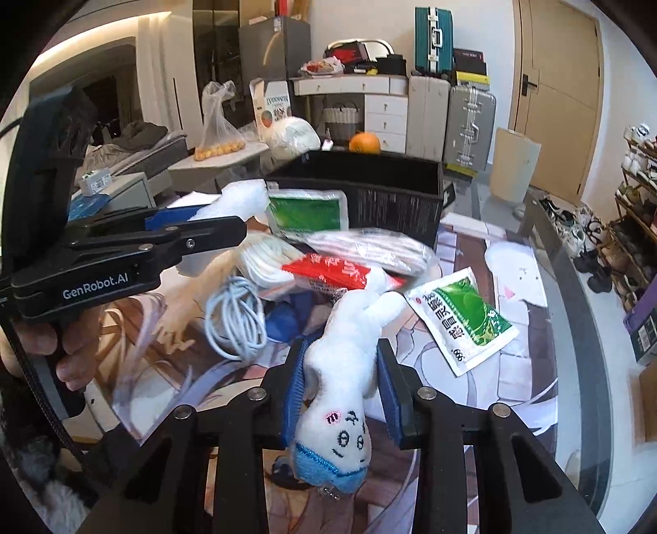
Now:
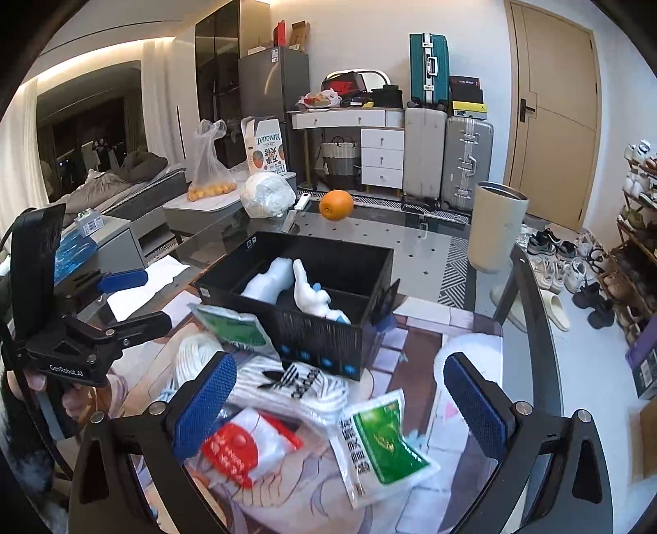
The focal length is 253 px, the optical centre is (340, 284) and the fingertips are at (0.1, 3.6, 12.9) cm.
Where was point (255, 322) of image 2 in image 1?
[340, 200]
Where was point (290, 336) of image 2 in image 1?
[369, 218]
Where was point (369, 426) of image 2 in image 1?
[453, 296]
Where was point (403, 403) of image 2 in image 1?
[473, 279]
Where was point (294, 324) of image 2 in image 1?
[377, 203]
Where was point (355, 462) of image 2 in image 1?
[448, 329]
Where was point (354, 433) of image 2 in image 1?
[441, 303]
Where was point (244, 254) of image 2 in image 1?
[301, 166]
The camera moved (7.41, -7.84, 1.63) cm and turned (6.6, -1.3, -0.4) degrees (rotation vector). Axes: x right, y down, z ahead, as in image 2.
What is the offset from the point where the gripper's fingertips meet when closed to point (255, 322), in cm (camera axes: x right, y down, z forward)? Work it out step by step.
Same point in image 1: (340, 200)
Lens distortion: small
With the camera's turn undone = (340, 200) rotated by (-6.6, 1.3, 0.4) degrees = (346, 231)
Shift in x = 346 − 255 = 91 px
Pixels from centre = 346 − 340 = 6 px
Depth = (focal length × move right − pixels from centre × move ahead) / shift = (253 × 7.41 − 6 × 1.63) / 91 = (1874.73 − 9.78) / 91 = 1864.95 / 91 = 20.5 cm
Right of the camera ≈ -7.2 cm
Down from the camera ≈ 3.2 cm
From the fingertips = (right, down, depth) − fingertips = (-7.2, 3.2, 20.5) − (0.1, 3.6, 12.9) = (-7.3, -0.4, 7.6) cm
Would the fingertips close on that exact spot? no
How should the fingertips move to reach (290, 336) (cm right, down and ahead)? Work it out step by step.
Same point in image 1: (369, 218)
Lens distortion: small
With the camera's turn undone = (369, 218) rotated by (-6.6, 1.3, 0.4) degrees = (374, 248)
Shift in y = 248 − 336 = -88 px
Pixels from centre = 248 − 284 = -36 px
Depth = (focal length × move down − pixels from centre × move ahead) / shift = (253 × (-7.84) − (-36) × 1.63) / (-88) = (-1983.52 − (-58.68)) / (-88) = -1924.84 / (-88) = 21.9 cm
Right of the camera ≈ -4.4 cm
Down from the camera ≈ 4.6 cm
From the fingertips = (right, down, depth) − fingertips = (-4.4, 4.6, 21.9) − (0.1, 3.6, 12.9) = (-4.5, 1.0, 9.0) cm
Would the fingertips close on that exact spot? no
